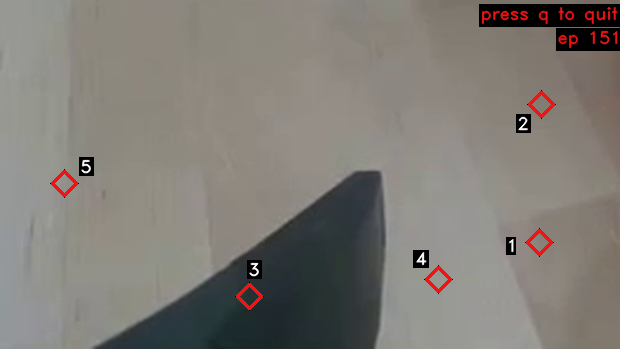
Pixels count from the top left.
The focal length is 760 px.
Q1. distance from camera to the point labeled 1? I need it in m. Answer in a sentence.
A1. Its depth is about 0.240m.

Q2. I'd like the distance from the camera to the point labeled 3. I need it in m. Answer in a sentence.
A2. The depth is 0.076m.

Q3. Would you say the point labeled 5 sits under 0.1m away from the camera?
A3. No

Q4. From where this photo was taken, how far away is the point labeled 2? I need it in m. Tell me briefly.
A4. Depth: 0.270m.

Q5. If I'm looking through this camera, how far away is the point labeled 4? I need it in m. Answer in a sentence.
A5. Its depth is about 0.238m.

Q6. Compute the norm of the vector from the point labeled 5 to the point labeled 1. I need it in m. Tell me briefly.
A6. Best guess: 0.162m.

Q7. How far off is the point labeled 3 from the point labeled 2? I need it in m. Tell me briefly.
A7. 0.217m or so.

